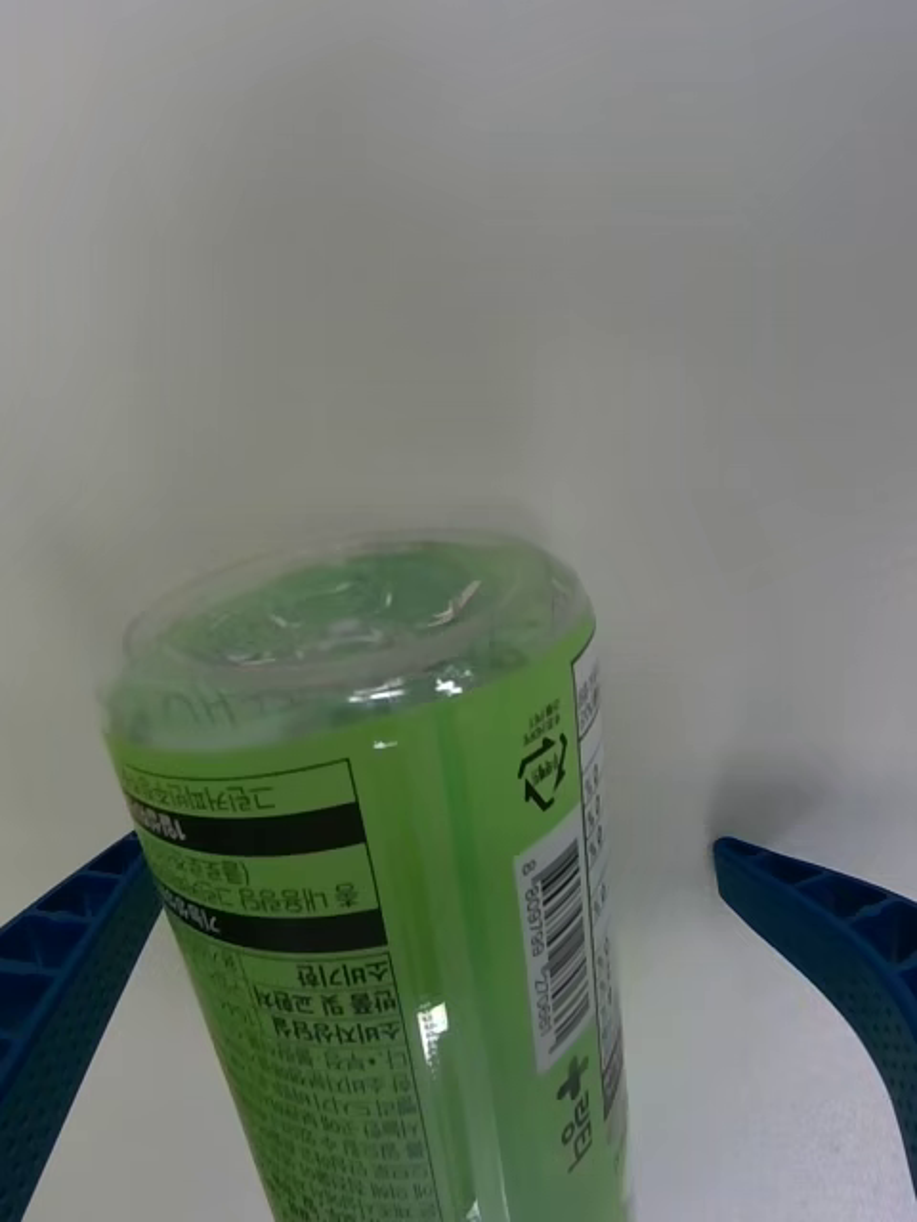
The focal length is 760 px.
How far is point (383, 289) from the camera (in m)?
0.110
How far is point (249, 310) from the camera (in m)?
0.115
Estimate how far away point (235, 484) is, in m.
0.127
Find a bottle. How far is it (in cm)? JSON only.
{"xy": [384, 842], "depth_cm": 7.3}
